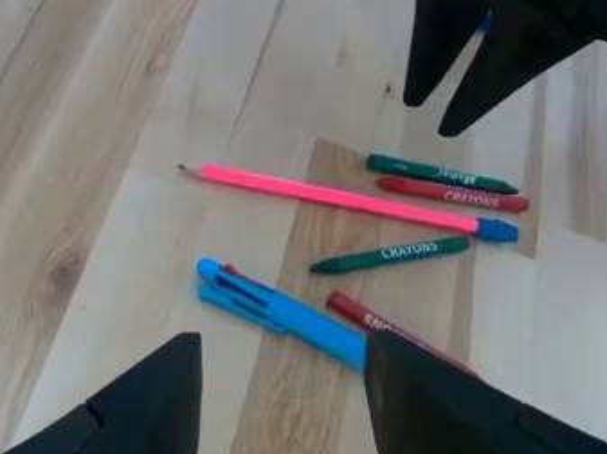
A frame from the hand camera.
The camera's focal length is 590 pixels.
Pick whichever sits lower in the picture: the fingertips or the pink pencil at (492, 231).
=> the fingertips
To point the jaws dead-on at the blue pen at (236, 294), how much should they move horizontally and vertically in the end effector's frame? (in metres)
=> 0.010 m left and 0.051 m down
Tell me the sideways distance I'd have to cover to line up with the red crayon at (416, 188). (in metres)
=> 0.087 m right
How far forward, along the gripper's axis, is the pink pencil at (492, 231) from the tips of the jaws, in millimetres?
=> 198 mm
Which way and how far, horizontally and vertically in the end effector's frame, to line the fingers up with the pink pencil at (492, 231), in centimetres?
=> 12.6 cm right and 3.6 cm down
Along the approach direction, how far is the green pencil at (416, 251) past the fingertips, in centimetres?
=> 18.3 cm
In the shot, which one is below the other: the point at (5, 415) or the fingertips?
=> the point at (5, 415)
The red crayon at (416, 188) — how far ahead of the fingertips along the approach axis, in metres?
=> 0.210 m
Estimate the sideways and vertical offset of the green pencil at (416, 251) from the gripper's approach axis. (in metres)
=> 0.082 m right and 0.042 m down
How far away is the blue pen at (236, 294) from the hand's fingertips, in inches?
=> 6.2 in
